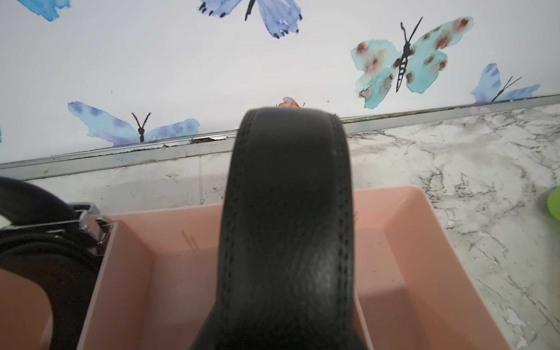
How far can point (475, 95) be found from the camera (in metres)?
0.375

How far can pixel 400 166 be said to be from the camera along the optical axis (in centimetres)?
28.2

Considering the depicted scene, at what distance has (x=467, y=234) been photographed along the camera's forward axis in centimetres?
23.5

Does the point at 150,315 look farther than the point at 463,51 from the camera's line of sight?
No

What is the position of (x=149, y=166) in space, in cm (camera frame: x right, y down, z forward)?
(-15.3, -1.0, 25.4)

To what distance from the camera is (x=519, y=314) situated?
19.8 centimetres

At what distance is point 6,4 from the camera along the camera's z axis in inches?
6.73

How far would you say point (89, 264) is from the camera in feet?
0.492

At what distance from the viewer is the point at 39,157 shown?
0.268 m

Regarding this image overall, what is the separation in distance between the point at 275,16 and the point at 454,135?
285 mm

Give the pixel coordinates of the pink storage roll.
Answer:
(408, 242)

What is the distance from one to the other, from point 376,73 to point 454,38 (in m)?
0.102

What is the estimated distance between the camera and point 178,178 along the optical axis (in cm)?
24.7

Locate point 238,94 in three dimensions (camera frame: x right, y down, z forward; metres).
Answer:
(-0.052, -0.096, 0.278)

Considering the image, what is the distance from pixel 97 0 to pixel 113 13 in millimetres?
13

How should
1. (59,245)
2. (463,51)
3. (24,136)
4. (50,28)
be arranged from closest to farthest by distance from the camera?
(59,245), (50,28), (24,136), (463,51)

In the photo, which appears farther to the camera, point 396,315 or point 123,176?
point 123,176

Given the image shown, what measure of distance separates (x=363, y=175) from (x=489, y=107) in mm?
283
